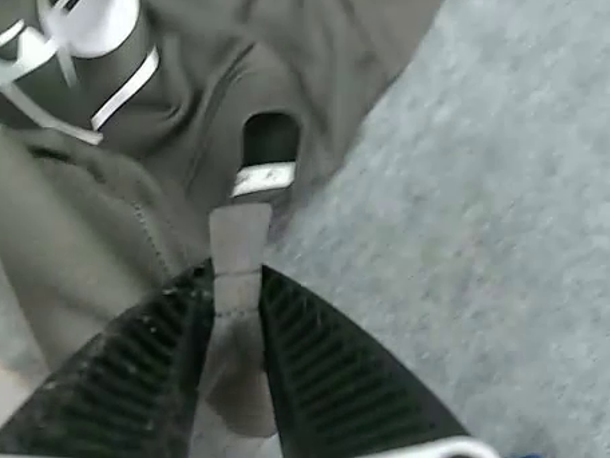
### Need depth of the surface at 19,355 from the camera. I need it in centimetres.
24.9

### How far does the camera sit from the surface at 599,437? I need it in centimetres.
34.4

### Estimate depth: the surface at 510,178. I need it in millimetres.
300

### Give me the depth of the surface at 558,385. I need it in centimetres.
33.0

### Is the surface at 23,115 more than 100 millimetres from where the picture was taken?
yep

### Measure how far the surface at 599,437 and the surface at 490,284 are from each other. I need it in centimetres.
11.5

